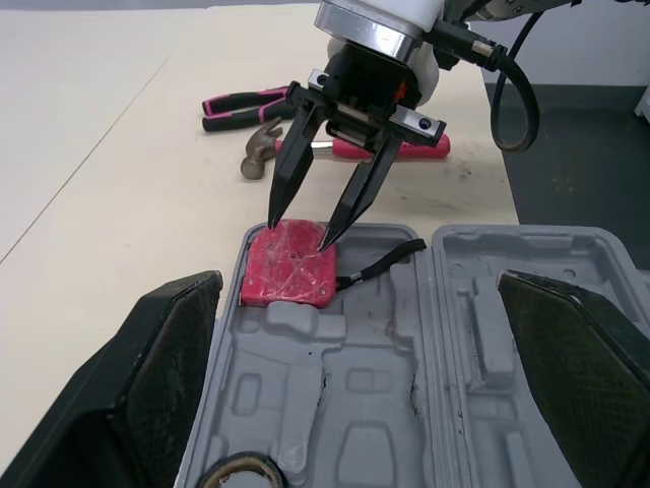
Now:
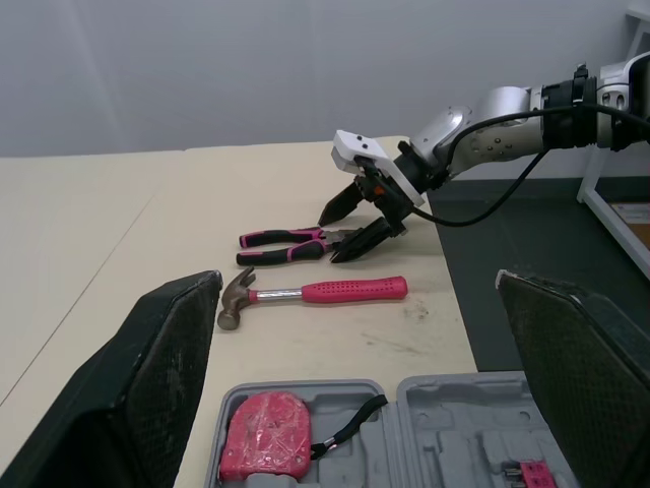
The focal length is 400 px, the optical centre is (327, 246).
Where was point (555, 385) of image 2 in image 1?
on the gripper
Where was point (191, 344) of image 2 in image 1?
on the gripper
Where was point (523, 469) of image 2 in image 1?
hidden
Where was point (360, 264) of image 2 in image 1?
hidden
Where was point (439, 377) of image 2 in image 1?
[480, 227]
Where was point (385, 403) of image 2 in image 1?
[419, 247]
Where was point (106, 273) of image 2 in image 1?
[125, 123]
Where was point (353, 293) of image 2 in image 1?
hidden
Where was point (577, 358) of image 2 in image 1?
on the gripper
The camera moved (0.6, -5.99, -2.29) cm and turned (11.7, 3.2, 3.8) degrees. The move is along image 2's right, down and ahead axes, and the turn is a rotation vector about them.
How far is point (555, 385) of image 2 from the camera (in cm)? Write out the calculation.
In image 1: it moves with the camera, so can't triangulate
Depth: about 7.8 cm
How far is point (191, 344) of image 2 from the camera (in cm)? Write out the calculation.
In image 1: it moves with the camera, so can't triangulate
Depth: about 7.8 cm
